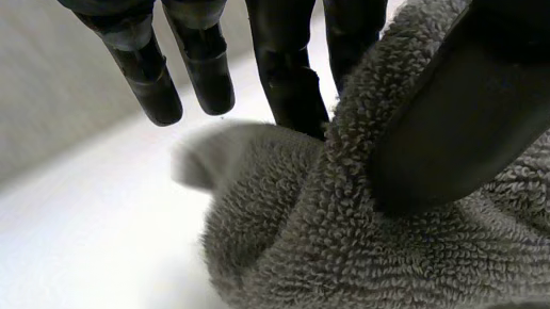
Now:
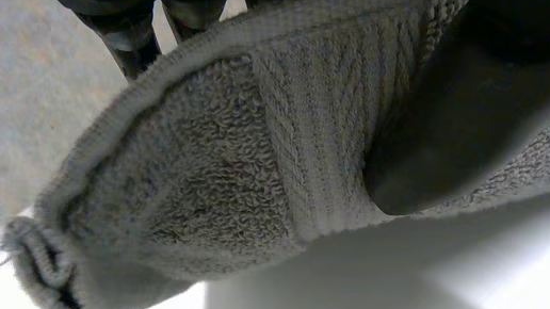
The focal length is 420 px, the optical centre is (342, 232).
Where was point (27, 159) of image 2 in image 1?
out of view
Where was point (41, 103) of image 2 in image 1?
out of view
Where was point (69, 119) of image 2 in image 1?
out of view
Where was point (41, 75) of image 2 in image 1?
out of view
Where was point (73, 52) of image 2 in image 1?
out of view
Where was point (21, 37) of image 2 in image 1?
out of view
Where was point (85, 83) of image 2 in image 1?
out of view
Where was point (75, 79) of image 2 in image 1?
out of view
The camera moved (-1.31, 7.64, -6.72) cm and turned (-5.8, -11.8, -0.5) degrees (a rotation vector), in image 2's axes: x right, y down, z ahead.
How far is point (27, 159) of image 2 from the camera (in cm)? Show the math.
In image 1: out of view, so can't triangulate
Estimated depth ≈ 59.3 cm
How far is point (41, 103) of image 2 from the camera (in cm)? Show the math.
In image 1: out of view, so can't triangulate
Estimated depth ≈ 57.4 cm
